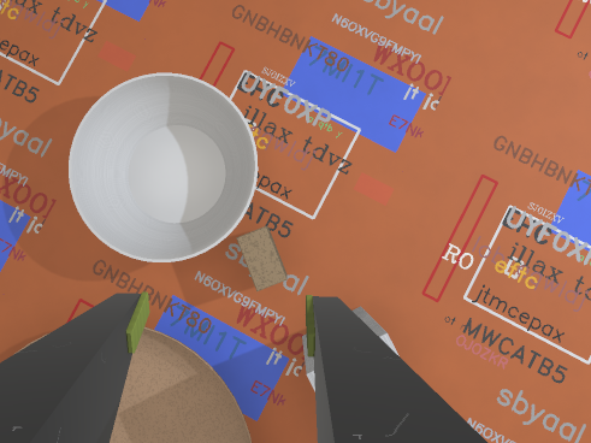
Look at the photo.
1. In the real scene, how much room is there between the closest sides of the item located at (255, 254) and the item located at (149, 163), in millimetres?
6 mm
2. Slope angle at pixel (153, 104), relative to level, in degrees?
59°
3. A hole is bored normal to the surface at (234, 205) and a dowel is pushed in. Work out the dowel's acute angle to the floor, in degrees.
29°
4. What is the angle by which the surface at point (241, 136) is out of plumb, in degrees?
22°
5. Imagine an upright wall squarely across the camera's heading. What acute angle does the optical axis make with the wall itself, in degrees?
1°
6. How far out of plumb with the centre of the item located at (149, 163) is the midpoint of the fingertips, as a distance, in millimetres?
106 mm
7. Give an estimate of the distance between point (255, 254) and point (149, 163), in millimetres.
132 mm
